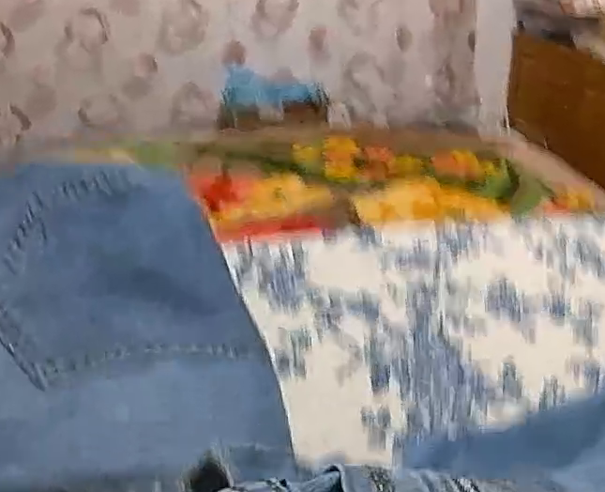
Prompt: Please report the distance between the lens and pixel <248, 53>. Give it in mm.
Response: roughly 1951 millimetres

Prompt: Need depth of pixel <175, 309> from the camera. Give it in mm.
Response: roughly 247 millimetres

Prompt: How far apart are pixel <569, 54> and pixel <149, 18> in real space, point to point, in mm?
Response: roughly 1437 millimetres

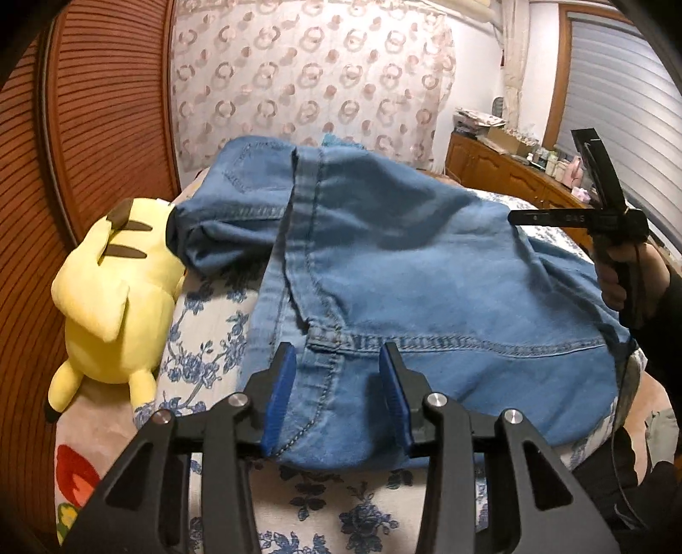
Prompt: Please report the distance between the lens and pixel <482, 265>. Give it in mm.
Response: roughly 221 millimetres

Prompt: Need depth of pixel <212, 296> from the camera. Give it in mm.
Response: roughly 203 millimetres

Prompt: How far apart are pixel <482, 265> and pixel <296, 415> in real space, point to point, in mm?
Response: roughly 207 millimetres

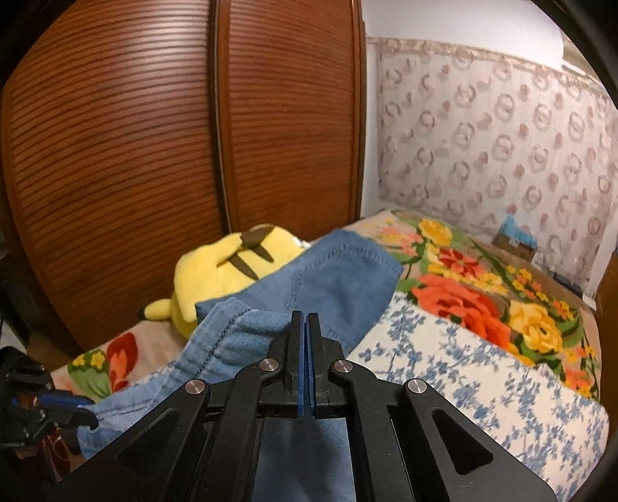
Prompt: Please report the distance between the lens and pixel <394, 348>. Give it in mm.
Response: roughly 269 millimetres

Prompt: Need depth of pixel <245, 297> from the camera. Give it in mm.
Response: roughly 296 millimetres

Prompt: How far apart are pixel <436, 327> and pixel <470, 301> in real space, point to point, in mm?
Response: roughly 569 millimetres

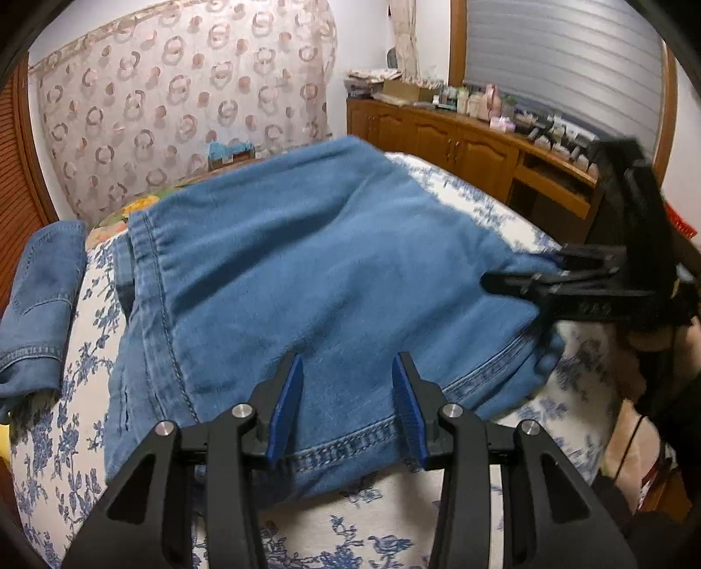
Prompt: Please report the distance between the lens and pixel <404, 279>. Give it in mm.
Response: roughly 170 millimetres

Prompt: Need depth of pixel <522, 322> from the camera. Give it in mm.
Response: roughly 149 millimetres

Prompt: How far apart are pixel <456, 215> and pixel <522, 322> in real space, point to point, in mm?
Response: roughly 114 millimetres

